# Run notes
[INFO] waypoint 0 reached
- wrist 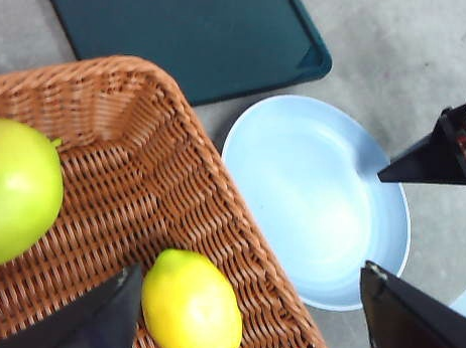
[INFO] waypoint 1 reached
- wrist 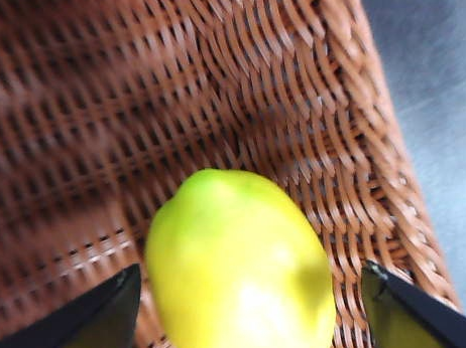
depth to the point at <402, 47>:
22.4 cm
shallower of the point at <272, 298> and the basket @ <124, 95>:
The point at <272, 298>
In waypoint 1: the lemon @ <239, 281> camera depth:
12.1 cm
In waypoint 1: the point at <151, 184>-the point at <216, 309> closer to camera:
The point at <216, 309>
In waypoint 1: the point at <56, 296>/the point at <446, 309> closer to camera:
The point at <446, 309>
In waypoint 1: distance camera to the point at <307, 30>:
14.8 cm
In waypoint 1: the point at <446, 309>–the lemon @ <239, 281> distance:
5.1 cm
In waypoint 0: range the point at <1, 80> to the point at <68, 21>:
12.8 cm
